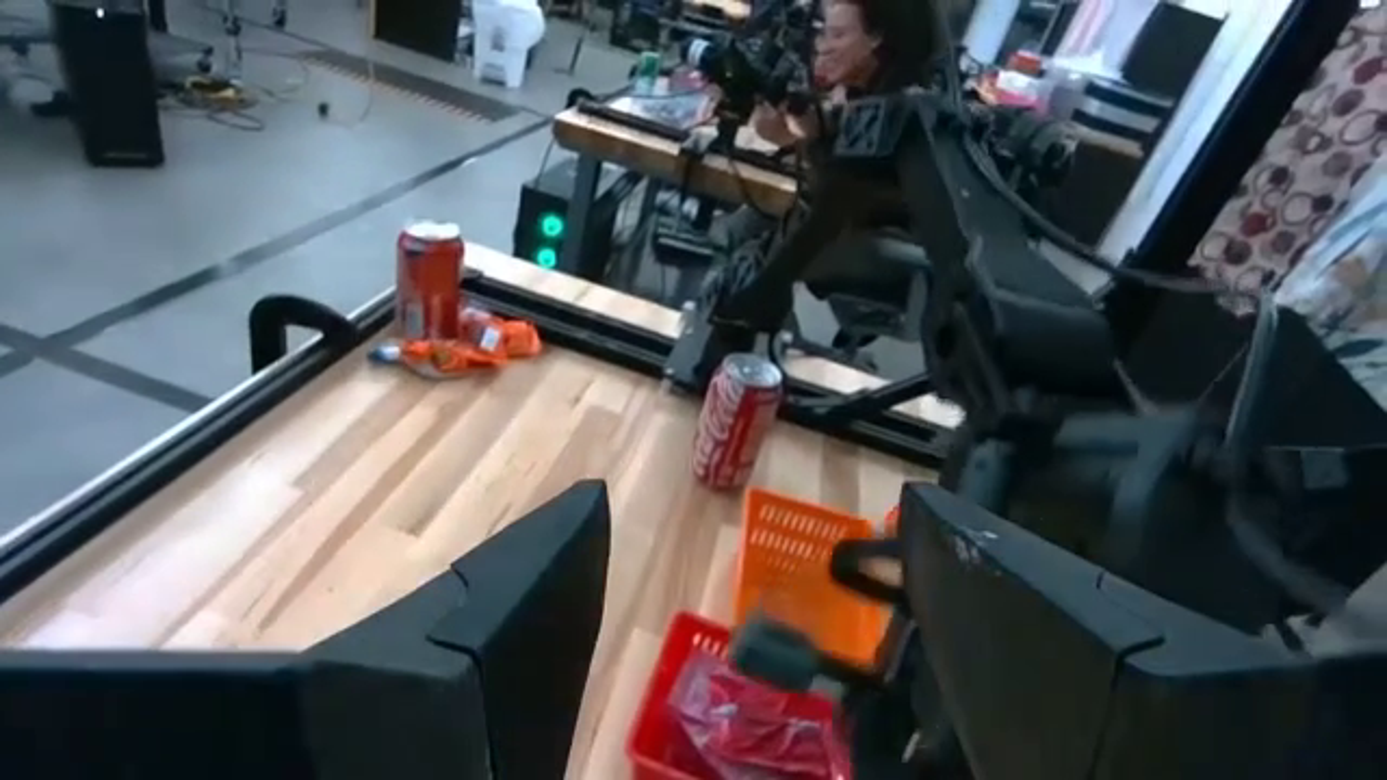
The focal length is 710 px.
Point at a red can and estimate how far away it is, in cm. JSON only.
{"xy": [744, 397], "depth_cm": 62.4}
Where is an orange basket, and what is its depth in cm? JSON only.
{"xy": [792, 529], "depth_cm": 61.7}
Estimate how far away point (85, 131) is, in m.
2.664
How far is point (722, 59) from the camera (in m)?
1.598
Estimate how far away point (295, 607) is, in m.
0.467
